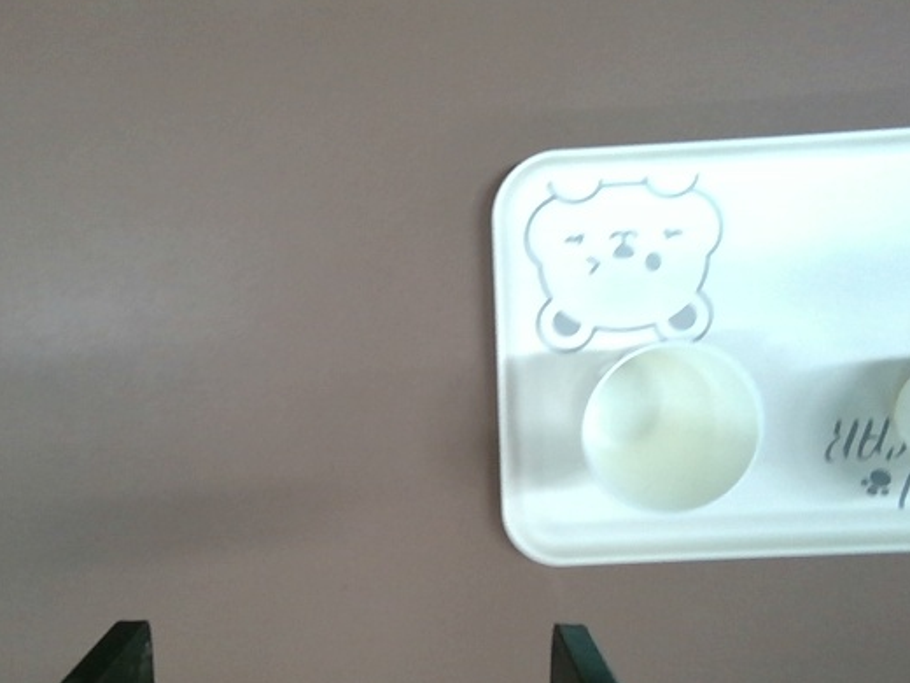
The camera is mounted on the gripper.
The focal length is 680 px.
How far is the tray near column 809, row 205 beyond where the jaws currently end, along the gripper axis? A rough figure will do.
20 cm forward.
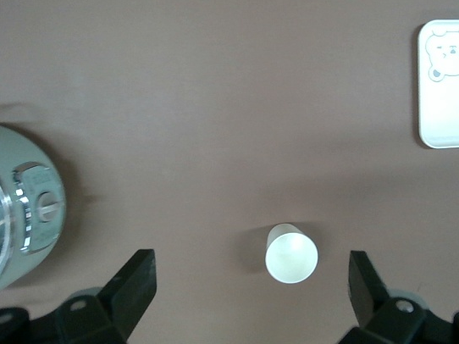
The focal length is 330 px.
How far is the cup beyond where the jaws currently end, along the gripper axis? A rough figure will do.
31 cm forward.
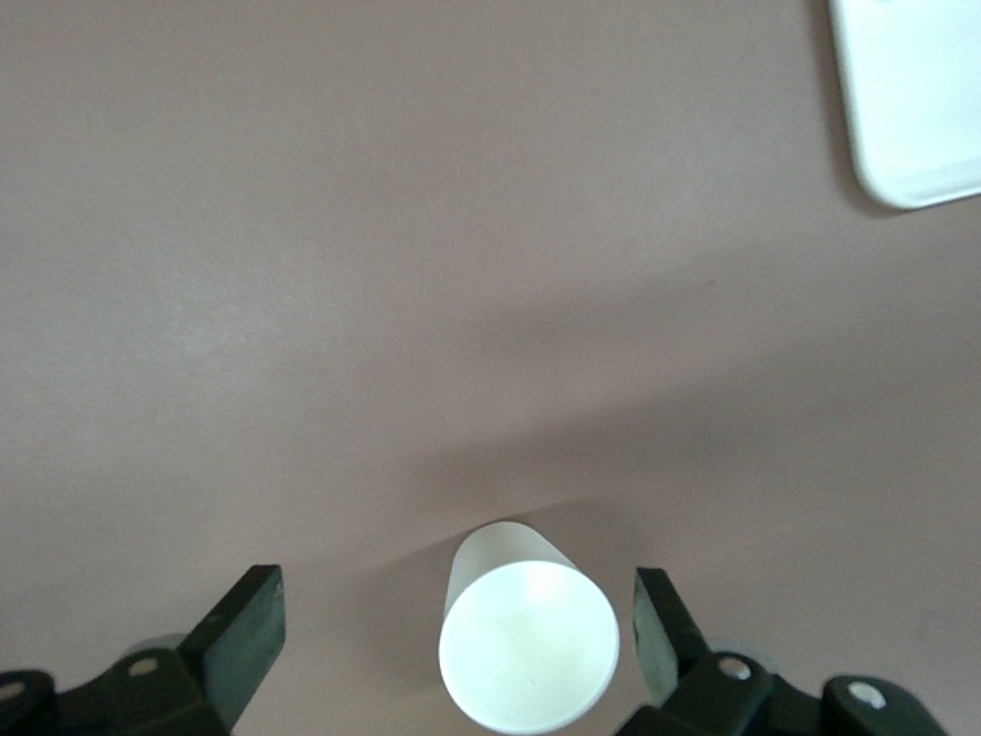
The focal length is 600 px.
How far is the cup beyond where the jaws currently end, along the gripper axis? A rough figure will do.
8 cm forward.
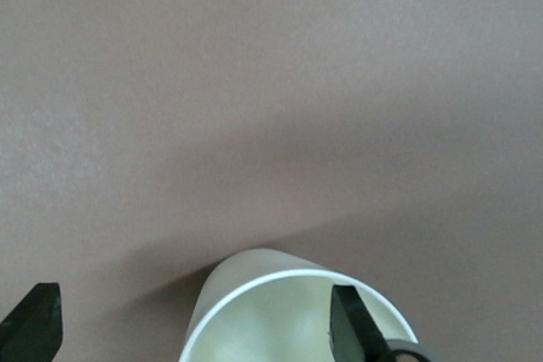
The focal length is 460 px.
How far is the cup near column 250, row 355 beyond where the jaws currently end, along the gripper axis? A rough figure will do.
4 cm forward.
